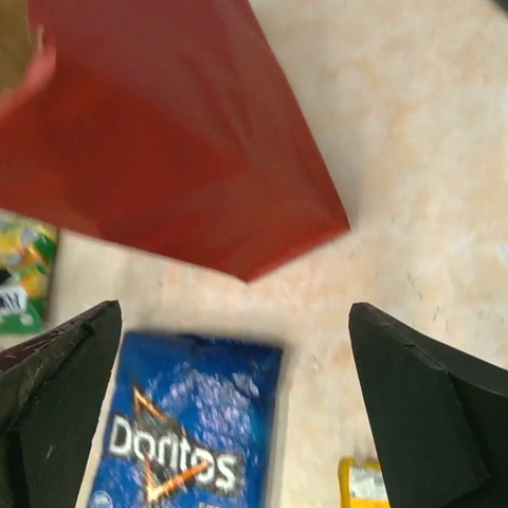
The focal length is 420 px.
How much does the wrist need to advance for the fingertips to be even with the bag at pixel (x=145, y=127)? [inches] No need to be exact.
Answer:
3 in
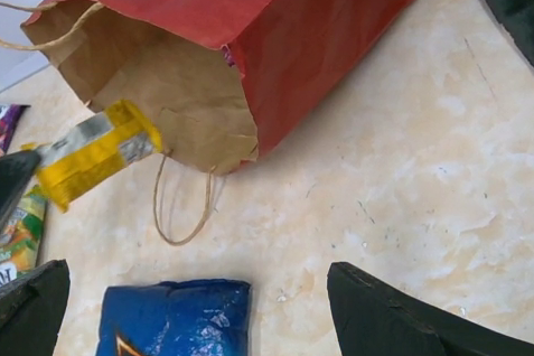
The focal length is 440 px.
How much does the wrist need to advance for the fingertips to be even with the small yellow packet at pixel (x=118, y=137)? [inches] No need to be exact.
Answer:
8 in
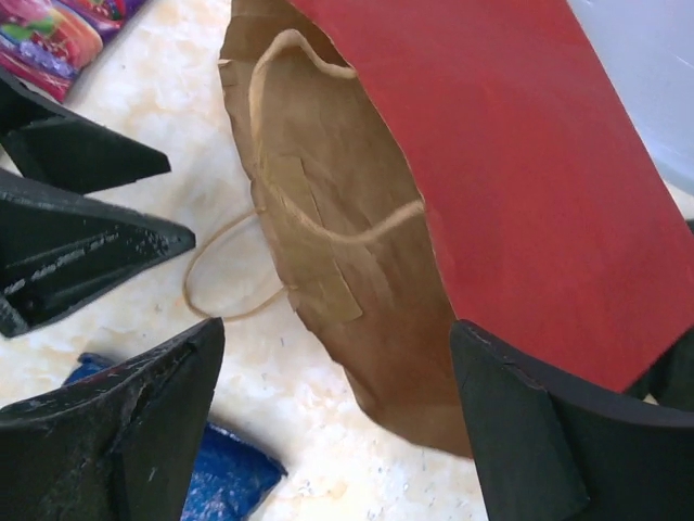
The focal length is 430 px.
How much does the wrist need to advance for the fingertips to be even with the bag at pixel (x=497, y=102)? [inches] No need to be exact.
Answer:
5 in
